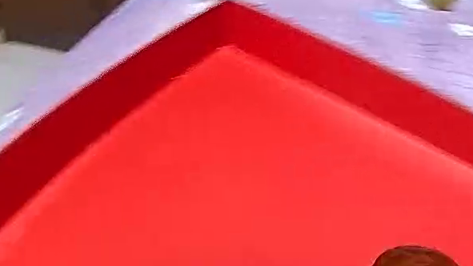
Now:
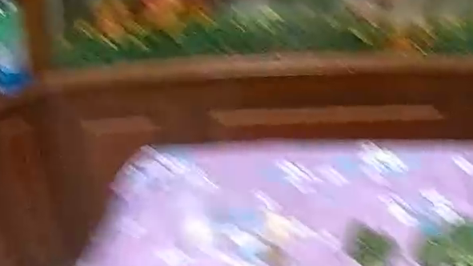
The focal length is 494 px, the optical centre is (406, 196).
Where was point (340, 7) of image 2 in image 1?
out of view
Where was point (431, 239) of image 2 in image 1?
out of view
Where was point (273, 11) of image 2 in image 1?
out of view
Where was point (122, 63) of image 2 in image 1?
out of view
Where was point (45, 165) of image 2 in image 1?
out of view
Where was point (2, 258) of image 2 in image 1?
out of view
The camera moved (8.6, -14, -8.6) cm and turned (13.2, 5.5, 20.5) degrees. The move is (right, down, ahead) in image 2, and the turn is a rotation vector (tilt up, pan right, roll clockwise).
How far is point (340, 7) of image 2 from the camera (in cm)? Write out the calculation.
In image 1: out of view, so can't triangulate
Depth: about 136.3 cm
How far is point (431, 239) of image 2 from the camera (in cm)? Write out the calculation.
In image 1: out of view, so can't triangulate
Depth: about 58.4 cm
